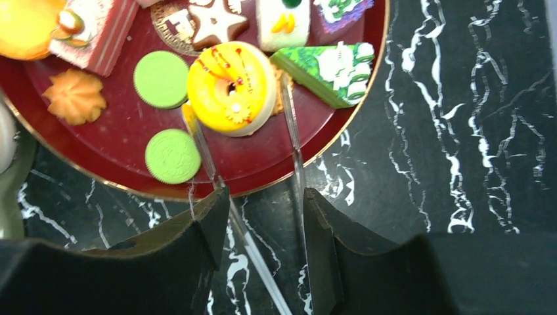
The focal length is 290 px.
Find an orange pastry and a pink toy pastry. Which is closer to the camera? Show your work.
Orange pastry: at (78, 103), depth ~ 21.8 cm
Pink toy pastry: at (99, 18), depth ~ 19.0 cm
Depths: 19.0 < 21.8
Answer: pink toy pastry
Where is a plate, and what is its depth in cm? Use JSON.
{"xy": [101, 146], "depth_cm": 23.3}
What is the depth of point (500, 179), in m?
0.28
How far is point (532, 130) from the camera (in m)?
0.27
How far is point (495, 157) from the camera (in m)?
0.27
